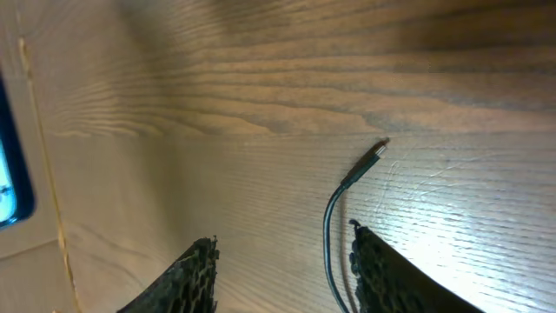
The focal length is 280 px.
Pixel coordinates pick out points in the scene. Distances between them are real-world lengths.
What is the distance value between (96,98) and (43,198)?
398 millimetres

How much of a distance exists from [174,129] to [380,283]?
28.6 centimetres

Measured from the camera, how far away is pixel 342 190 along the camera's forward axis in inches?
7.25

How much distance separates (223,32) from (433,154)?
193 mm

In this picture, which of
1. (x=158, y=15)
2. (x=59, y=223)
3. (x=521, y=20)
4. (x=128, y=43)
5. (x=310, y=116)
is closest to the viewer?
(x=521, y=20)

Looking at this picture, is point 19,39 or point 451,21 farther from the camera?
point 19,39

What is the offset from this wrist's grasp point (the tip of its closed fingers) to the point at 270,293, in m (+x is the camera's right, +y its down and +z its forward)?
(-0.004, 0.096, 0.171)

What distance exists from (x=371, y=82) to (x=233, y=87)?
12.3 centimetres

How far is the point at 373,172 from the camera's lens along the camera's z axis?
0.186 m

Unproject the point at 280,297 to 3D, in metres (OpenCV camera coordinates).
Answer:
(0.005, 0.132, 0.260)

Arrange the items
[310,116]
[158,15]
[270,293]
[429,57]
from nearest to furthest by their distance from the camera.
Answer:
1. [429,57]
2. [310,116]
3. [270,293]
4. [158,15]

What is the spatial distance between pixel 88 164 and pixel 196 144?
1.061 ft

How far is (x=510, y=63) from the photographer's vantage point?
13.5 cm

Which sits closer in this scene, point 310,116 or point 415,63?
point 415,63

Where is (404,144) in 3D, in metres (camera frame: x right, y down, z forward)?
(0.079, -0.006, 0.171)

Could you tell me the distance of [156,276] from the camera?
1.342ft

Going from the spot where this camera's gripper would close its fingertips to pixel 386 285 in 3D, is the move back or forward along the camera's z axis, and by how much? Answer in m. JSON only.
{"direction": "back", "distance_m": 0.021}

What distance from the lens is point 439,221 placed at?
16.7 cm

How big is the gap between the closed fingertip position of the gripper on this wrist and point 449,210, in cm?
12.2

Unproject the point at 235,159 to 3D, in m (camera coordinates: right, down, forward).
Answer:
(-0.037, 0.004, 0.263)

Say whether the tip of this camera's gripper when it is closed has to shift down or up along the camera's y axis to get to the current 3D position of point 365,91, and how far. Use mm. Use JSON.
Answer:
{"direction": "up", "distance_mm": 75}

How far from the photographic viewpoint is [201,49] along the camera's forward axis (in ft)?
0.875

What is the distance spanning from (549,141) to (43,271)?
90.0 centimetres

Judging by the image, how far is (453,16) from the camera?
146 mm

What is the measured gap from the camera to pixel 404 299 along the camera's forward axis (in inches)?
2.50

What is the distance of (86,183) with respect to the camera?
52.1 cm

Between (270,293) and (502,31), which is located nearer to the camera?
(502,31)
